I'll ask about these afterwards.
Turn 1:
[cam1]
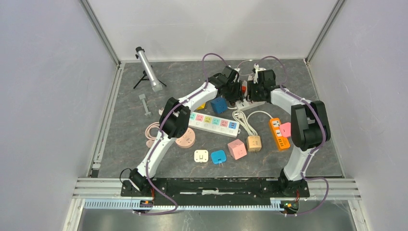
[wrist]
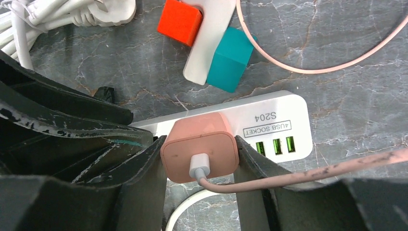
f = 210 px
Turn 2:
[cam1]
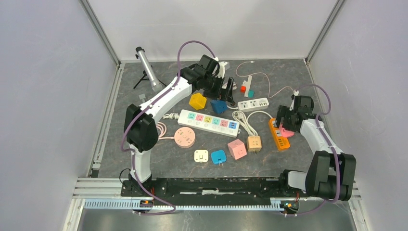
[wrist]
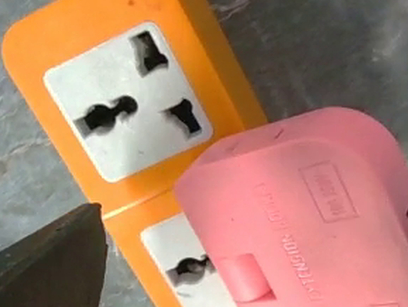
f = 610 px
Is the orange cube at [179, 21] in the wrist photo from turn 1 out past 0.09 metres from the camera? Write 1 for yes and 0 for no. 1
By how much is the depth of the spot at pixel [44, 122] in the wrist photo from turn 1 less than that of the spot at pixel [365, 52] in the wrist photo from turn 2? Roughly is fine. 0.09 metres
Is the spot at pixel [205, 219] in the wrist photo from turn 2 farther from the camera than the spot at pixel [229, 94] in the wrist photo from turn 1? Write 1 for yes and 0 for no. 0
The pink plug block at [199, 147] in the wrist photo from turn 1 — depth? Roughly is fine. around 0.11 metres
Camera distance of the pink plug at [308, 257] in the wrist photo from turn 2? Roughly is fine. around 0.14 metres
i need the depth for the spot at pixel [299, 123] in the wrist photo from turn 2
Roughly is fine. around 0.13 metres
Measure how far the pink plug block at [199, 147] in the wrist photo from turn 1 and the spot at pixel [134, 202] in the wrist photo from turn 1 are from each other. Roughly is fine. around 0.05 metres
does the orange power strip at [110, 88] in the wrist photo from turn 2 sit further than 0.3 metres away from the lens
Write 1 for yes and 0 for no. 0
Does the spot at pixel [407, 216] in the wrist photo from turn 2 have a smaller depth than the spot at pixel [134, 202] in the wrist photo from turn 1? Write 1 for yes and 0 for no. 0
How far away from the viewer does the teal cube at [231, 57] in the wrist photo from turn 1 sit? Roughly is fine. around 0.15 metres
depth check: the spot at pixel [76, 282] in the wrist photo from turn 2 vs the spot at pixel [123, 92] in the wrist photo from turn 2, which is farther the spot at pixel [123, 92] in the wrist photo from turn 2
